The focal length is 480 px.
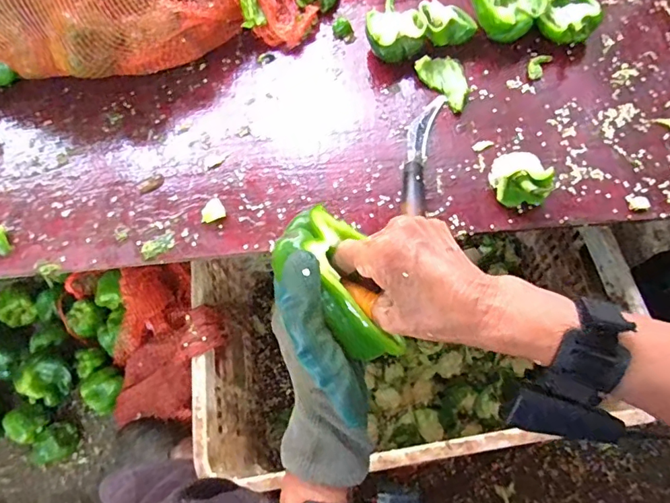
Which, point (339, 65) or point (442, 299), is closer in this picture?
point (442, 299)

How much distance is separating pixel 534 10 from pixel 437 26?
0.395 ft

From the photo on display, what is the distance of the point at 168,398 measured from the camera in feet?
2.46

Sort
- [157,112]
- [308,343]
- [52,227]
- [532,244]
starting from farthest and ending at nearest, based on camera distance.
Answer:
[532,244]
[157,112]
[52,227]
[308,343]

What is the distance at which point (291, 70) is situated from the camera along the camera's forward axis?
2.079 feet

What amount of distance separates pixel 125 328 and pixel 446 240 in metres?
0.62

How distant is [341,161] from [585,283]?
36.6 cm

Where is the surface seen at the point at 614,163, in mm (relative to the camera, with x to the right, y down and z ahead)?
(315, -100, 536)

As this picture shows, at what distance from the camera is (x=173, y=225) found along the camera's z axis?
55.5cm

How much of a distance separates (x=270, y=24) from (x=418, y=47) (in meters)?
0.21

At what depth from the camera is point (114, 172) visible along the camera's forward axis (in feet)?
1.95

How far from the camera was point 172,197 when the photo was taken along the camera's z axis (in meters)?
0.57

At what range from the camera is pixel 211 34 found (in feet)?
2.04

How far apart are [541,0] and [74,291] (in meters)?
0.85

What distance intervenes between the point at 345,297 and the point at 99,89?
53.1 cm

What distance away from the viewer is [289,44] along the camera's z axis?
64.2cm

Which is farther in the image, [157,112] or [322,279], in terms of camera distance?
[157,112]

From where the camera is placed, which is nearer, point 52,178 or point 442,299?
point 442,299

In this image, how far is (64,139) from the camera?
2.030 ft

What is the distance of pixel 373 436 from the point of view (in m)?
0.75

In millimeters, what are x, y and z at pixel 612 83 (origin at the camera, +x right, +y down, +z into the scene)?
(341, -206, 581)

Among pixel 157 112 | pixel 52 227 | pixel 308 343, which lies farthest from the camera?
pixel 157 112

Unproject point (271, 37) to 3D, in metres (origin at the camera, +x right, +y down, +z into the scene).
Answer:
(-0.087, -0.295, 0.646)
